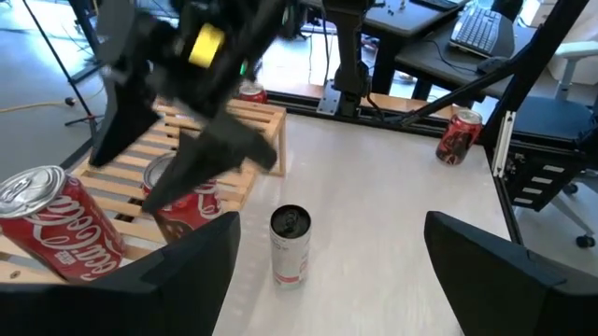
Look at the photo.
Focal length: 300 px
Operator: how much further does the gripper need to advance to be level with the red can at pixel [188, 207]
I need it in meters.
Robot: 0.158
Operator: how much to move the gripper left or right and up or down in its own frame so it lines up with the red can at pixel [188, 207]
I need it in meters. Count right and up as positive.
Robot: [-0.117, -0.074]
